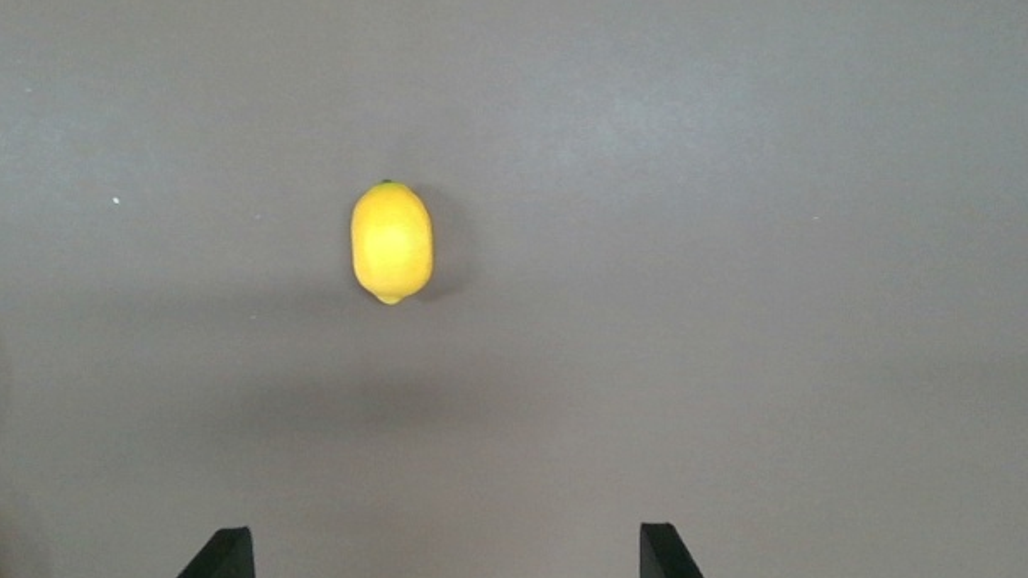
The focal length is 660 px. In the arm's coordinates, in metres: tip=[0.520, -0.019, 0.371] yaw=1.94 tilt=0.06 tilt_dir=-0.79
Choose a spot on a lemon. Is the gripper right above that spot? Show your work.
Lemon: pixel (390, 222)
Where the gripper would land: (499, 306)
Offset right in the image ≈ -0.075 m
Offset up in the image ≈ 0.070 m
Image right, in the arm's axes = (cos(yaw), sin(yaw)) = (cos(1.94), sin(1.94)) = (-0.361, 0.933)
Image up, in the arm's axes = (-sin(yaw), cos(yaw)) = (-0.933, -0.361)
Move = offset right × image right + offset up × image up = -0.075 × (-0.361, 0.933) + 0.070 × (-0.933, -0.361) = (-0.038, -0.095) m
Goal = tip + move = (0.520, -0.019) + (-0.038, -0.095) = (0.482, -0.114) m
Distance to move = √((-0.038)² + (-0.095)²) = 0.102 m
Lined up (within 0.02 m)? 0.102 ≥ 0.02, so no
